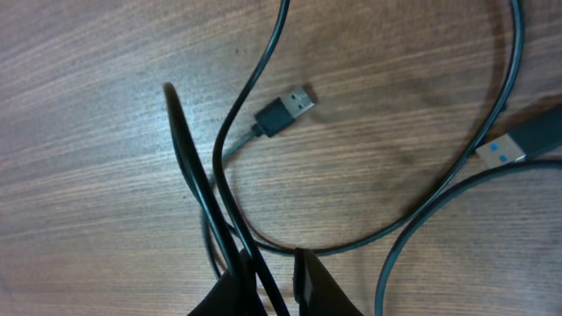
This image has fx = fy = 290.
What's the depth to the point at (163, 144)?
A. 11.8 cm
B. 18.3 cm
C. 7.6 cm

B.

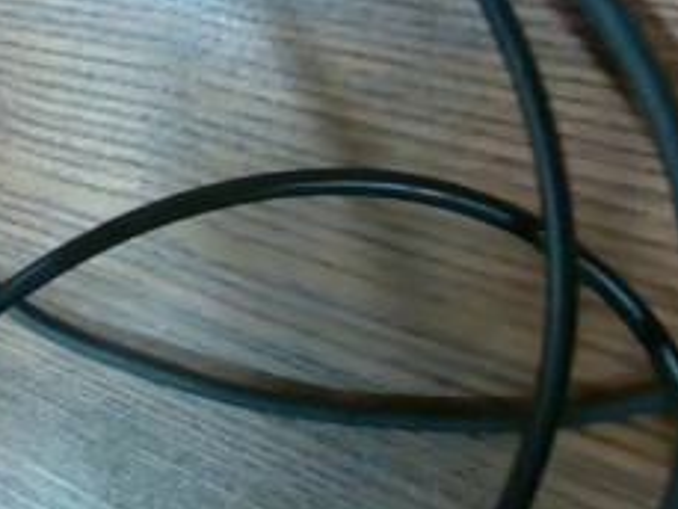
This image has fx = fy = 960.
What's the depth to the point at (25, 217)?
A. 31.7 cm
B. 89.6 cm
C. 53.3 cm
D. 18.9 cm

D.

